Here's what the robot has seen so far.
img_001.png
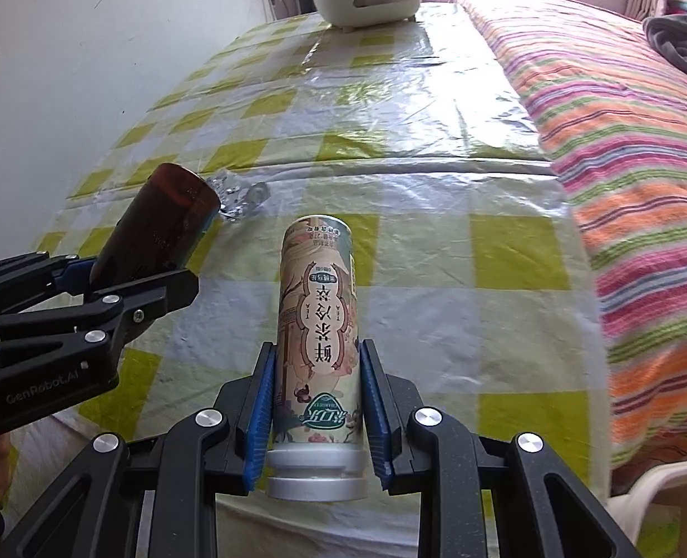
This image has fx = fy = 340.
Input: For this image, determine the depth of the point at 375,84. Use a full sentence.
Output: The camera is separated from the point at 375,84 by 34.0 centimeters.
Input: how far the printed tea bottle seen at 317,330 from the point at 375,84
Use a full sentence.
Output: The real-world distance between the printed tea bottle seen at 317,330 and the point at 375,84 is approximately 33.2 centimeters.
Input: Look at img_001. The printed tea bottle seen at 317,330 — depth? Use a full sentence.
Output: In camera coordinates, the printed tea bottle seen at 317,330 has a depth of 10.9 centimeters.
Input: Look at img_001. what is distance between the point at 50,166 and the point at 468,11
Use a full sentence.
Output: The direct distance between the point at 50,166 and the point at 468,11 works out to 107.8 centimeters.
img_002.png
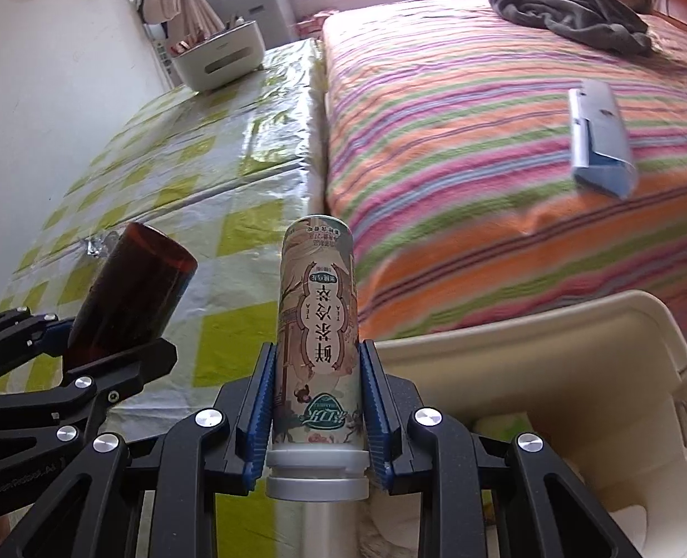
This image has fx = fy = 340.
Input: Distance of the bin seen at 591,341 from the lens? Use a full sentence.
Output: The depth at the bin seen at 591,341 is 15.9 centimeters.
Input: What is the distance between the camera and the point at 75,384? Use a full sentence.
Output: The photo places the point at 75,384 at a depth of 9.2 centimeters.
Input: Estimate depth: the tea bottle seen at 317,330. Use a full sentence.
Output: The tea bottle seen at 317,330 has a depth from the camera of 10.8 centimeters.
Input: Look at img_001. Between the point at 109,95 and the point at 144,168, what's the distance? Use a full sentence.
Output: The direct distance between the point at 109,95 and the point at 144,168 works out to 46.3 centimeters.
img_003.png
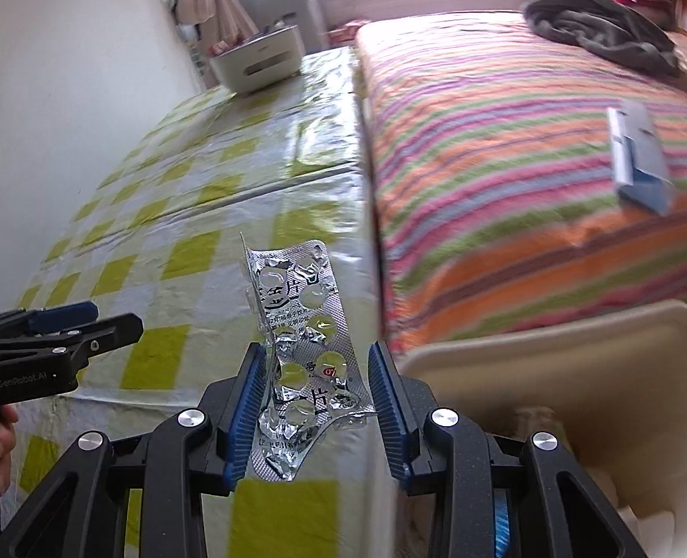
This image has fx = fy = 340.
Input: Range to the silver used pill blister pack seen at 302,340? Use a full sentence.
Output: Along the camera's viewing axis, the silver used pill blister pack seen at 302,340 is 12.1 centimeters out.
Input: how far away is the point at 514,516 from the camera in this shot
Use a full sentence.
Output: Looking through the camera, the point at 514,516 is about 5.8 centimeters away.
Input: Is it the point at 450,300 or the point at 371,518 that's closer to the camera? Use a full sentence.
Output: Weighing the point at 450,300 against the point at 371,518 for camera distance, the nearer is the point at 371,518.
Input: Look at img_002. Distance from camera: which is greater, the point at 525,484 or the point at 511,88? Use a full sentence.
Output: Seen from the camera, of the point at 525,484 and the point at 511,88 the further one is the point at 511,88.
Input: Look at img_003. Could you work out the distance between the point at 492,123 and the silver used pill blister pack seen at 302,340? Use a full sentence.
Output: The real-world distance between the point at 492,123 and the silver used pill blister pack seen at 302,340 is approximately 31.7 centimeters.
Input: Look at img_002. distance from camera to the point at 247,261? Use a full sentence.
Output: The point at 247,261 appears at a camera distance of 24.8 centimeters.
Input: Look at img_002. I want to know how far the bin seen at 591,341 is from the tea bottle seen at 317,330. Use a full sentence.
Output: In the real scene, the bin seen at 591,341 and the tea bottle seen at 317,330 are separated by 16.3 centimeters, point to point.
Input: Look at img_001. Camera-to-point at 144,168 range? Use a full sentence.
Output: The range from the camera to the point at 144,168 is 32.7 centimeters.
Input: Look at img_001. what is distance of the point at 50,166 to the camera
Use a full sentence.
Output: The camera is separated from the point at 50,166 by 45.0 centimeters.
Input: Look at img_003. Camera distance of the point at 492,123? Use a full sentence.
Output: The point at 492,123 has a depth from the camera of 31.1 centimeters.
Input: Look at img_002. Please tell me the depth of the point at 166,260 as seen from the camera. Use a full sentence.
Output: The point at 166,260 has a depth from the camera of 13.8 centimeters.
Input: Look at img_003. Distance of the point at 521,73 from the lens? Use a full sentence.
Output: From the lens, the point at 521,73 is about 40.2 centimeters away.
